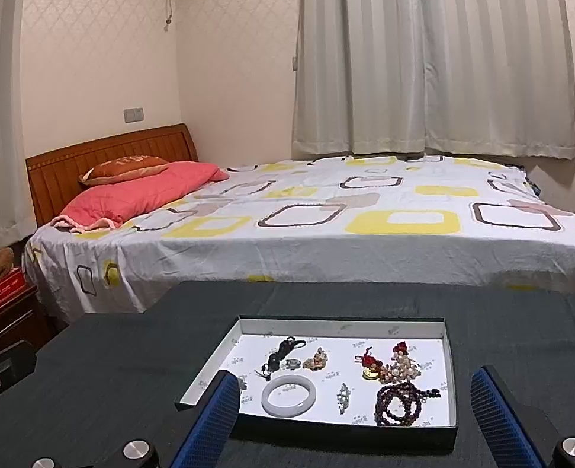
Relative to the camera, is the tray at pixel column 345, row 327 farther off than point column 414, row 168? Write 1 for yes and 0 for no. 0
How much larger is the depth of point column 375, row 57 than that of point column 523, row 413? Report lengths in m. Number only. 1.77
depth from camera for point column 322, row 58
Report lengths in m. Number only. 1.98
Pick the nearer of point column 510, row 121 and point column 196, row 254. point column 196, row 254
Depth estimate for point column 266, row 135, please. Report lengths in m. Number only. 2.34
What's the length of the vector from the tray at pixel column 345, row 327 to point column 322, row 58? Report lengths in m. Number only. 1.88
